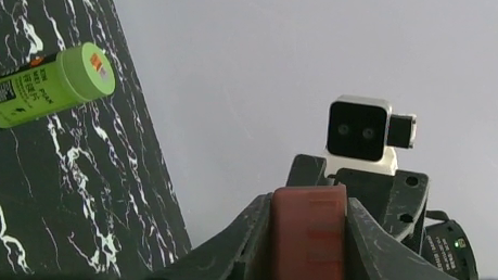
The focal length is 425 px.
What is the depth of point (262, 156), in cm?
80.4
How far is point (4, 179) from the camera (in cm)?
37.4
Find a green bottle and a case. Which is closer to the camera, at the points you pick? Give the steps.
Green bottle: pixel (43, 86), depth ≈ 36.3 cm
Case: pixel (309, 259), depth ≈ 11.6 cm
Comparison: 11.6 < 36.3
Closer: case
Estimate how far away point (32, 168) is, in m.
0.41
